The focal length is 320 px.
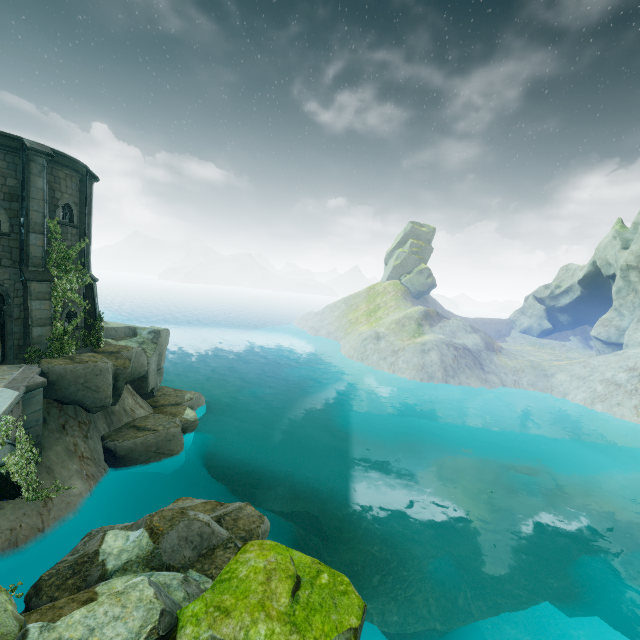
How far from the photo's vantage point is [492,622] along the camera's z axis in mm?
12641

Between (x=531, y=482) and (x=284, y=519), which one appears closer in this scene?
(x=284, y=519)

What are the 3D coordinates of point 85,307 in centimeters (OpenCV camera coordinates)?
(-1308, -70, 1784)

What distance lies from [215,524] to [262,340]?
57506mm

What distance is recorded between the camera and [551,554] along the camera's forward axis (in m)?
21.1

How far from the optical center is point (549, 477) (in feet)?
88.5

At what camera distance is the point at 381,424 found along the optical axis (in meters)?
32.5

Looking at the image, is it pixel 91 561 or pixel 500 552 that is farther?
pixel 500 552

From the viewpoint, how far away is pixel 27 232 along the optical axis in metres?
14.2

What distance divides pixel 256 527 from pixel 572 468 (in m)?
28.9

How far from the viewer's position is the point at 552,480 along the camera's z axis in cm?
2662

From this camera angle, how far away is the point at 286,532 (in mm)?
17734

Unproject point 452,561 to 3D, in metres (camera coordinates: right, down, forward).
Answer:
(7.34, 13.38, 17.73)

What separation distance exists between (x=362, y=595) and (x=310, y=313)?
63.9 meters

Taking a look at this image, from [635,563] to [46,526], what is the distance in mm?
30094

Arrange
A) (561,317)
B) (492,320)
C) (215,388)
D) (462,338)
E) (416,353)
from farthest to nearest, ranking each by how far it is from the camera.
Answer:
(492,320), (561,317), (215,388), (462,338), (416,353)

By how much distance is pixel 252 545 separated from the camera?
8.74 meters

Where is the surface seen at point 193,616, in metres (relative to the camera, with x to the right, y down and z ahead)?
(-2.69, 6.32, 6.82)

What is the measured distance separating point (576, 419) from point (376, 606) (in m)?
30.6

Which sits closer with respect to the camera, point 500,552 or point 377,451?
point 500,552

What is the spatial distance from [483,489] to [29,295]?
1301 inches

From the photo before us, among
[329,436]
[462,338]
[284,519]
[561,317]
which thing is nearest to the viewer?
[284,519]

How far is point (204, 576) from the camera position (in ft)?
29.7
